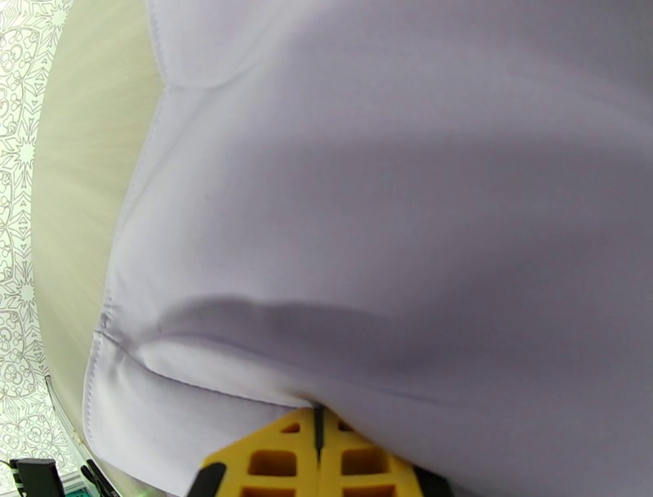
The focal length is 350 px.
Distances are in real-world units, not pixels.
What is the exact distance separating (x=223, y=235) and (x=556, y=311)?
9.9cm

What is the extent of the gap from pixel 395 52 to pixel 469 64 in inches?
0.79

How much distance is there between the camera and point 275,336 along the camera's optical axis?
10.1 centimetres

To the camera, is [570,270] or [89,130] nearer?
[570,270]

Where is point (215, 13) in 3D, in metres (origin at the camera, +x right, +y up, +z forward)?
(-0.044, 0.096, 0.106)

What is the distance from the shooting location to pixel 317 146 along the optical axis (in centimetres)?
9.0

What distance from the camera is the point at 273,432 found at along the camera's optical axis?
7.4cm

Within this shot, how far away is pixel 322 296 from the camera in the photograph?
92mm

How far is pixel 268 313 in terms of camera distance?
10.2cm

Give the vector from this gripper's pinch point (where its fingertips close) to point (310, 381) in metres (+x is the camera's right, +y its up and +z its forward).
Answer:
(-0.006, 0.013, 0.002)

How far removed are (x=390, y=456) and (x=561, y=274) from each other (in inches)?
2.15

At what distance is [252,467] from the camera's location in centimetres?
6.3

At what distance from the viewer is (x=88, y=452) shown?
32.2 centimetres

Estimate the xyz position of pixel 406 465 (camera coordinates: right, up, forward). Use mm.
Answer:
(17, -45, 60)

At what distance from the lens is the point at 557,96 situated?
0.058 m

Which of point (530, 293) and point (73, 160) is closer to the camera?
point (530, 293)

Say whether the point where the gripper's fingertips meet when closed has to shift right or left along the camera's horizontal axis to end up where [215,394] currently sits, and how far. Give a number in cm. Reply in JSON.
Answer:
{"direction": "left", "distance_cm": 4.3}

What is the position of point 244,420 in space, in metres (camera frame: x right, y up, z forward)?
(-0.029, -0.060, 0.110)

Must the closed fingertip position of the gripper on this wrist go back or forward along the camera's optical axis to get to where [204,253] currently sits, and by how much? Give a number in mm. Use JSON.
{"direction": "forward", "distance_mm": 25}

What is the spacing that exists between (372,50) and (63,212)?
0.260 metres

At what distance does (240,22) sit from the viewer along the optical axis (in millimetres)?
101

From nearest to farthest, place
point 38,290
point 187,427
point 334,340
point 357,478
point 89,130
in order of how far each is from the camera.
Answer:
point 357,478
point 334,340
point 187,427
point 89,130
point 38,290

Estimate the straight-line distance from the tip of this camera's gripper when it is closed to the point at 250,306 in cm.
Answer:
4.4

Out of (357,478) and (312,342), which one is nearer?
(357,478)

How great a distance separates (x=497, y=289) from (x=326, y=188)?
50mm

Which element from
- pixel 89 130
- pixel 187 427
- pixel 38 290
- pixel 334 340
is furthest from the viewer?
pixel 38 290

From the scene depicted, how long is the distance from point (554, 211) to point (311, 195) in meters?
0.063
